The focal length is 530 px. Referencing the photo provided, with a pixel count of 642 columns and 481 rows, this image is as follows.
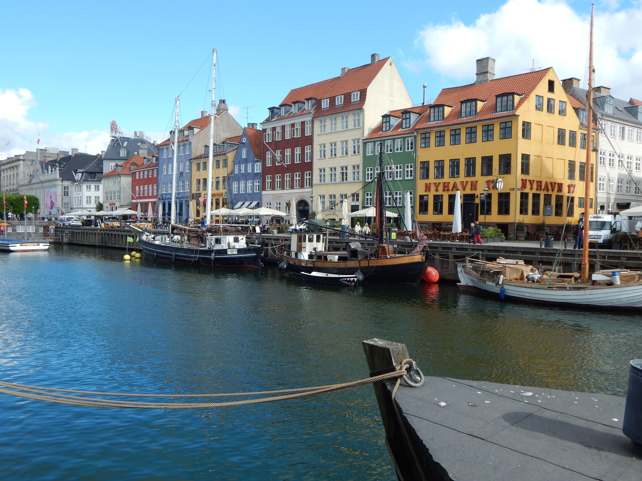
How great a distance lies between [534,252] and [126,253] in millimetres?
48943

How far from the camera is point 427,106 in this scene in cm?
5416

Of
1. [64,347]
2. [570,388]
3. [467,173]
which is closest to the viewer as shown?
[570,388]

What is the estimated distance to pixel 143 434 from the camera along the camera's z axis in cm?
1050

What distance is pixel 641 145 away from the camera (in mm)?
59594

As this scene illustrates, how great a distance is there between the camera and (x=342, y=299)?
2856cm

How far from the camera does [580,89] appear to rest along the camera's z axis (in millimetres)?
58156

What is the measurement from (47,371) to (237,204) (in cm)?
6092

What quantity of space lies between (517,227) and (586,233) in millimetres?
19055

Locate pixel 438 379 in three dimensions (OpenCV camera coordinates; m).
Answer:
(1.62, 1.91, 7.31)

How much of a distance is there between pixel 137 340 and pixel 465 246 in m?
22.5

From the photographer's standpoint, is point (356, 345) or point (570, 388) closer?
point (570, 388)

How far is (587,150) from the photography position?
24375mm

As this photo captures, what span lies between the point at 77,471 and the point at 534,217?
4282cm

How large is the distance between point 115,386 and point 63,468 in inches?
165

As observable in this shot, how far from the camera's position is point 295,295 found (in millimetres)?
29969

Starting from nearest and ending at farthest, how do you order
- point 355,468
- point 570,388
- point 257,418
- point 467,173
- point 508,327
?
1. point 355,468
2. point 257,418
3. point 570,388
4. point 508,327
5. point 467,173

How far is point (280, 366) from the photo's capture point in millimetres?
15195

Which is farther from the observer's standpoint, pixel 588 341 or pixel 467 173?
pixel 467 173

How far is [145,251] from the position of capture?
55.3 metres

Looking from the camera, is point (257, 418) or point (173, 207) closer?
point (257, 418)

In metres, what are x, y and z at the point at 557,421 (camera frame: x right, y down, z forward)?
(2.69, 2.06, 6.02)

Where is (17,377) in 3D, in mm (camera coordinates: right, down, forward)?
(-7877, 3553, 13766)
